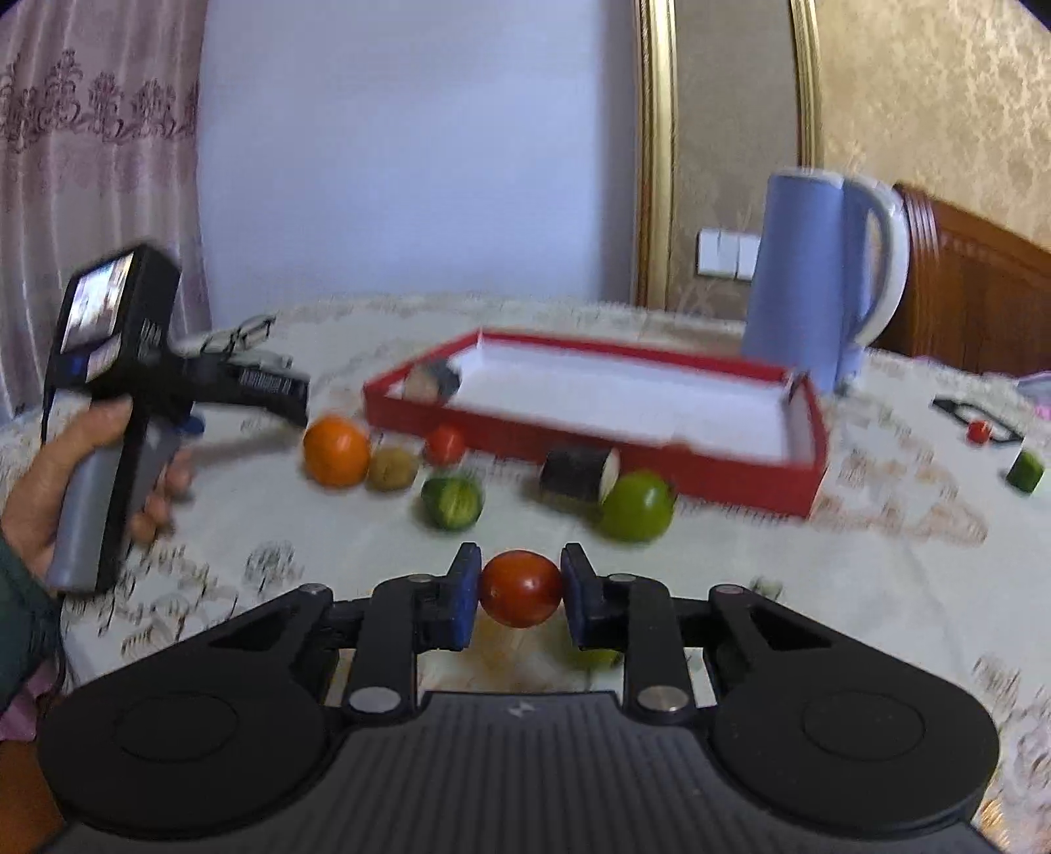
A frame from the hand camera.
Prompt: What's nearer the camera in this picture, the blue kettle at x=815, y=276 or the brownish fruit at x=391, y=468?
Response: the brownish fruit

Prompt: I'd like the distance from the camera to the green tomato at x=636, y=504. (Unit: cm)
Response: about 23.1 cm

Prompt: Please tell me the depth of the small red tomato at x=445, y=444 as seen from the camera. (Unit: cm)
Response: about 30.5 cm

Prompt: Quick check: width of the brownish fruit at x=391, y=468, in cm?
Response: about 2.9 cm

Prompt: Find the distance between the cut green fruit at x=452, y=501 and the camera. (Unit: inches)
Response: about 9.5 in

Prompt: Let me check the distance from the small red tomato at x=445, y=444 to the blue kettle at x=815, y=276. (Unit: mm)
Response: about 399 mm

